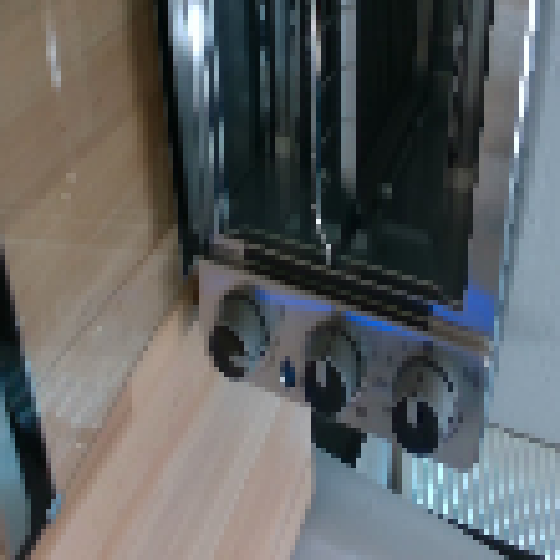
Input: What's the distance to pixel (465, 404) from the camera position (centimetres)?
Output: I'd estimate 37.6 centimeters.
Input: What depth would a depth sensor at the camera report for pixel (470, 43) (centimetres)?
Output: 40.5 centimeters.
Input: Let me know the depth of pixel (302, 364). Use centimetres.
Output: The camera is 41.7 centimeters from pixel (302, 364).
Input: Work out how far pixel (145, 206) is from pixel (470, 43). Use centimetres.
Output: Estimated: 22.2 centimeters.
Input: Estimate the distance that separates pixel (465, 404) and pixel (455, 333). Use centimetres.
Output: Close to 3.6 centimeters.
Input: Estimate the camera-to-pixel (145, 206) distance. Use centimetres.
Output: That's 38.9 centimeters.
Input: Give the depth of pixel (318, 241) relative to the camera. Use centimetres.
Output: 40.6 centimeters, roughly.
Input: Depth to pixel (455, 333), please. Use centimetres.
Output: Roughly 36.3 centimeters from the viewpoint.
